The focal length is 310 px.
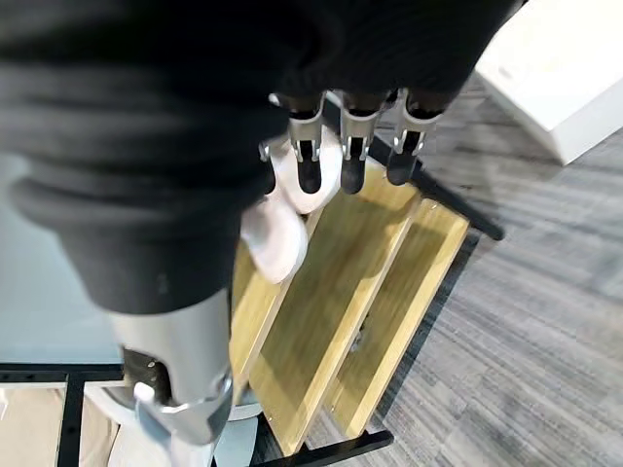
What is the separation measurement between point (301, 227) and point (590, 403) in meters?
0.56

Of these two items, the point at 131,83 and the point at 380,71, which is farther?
the point at 380,71

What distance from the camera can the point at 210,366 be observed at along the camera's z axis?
71 mm

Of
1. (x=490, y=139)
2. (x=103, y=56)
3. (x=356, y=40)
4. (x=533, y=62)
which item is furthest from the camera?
(x=490, y=139)

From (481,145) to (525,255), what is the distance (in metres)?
0.29

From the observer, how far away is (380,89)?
7.9 cm

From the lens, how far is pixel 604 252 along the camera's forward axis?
0.52 metres

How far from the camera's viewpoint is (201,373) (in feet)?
0.23

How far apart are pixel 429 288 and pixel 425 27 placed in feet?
2.12

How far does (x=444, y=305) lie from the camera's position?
71.0 centimetres

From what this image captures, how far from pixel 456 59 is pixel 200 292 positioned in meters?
0.08

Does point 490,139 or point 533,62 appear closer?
point 533,62

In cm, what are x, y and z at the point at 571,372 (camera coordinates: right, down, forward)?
(46.6, 21.0, 51.8)

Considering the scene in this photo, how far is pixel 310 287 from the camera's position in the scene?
63.3 cm

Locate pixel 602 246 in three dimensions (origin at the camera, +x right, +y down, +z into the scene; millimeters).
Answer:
(529, -3, 528)

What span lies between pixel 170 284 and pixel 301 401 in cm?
58.9

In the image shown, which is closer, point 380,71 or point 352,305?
point 380,71

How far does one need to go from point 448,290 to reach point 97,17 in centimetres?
78.0

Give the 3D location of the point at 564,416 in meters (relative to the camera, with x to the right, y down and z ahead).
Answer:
(0.448, 0.283, 0.510)

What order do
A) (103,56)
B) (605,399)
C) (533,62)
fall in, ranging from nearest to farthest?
1. (103,56)
2. (605,399)
3. (533,62)

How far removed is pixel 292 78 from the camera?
0.231 ft

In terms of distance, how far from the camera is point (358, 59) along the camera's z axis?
67mm

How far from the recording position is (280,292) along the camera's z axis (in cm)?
43.1
